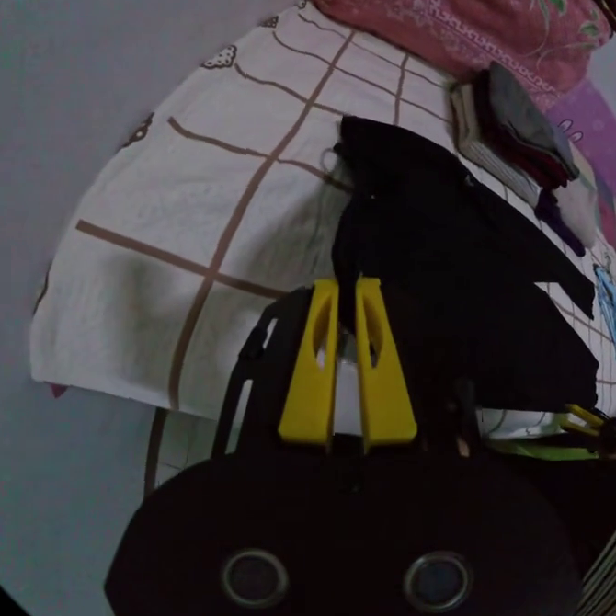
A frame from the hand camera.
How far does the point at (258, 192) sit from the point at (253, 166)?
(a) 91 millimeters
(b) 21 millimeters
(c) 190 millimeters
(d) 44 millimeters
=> (d)
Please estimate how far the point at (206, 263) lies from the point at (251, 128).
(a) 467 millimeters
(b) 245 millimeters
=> (b)
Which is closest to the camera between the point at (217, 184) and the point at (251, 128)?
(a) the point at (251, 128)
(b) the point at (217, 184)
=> (b)
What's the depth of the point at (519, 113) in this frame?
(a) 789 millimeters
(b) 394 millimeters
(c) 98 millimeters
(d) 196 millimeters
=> (b)
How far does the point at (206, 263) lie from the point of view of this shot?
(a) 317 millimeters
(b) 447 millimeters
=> (a)
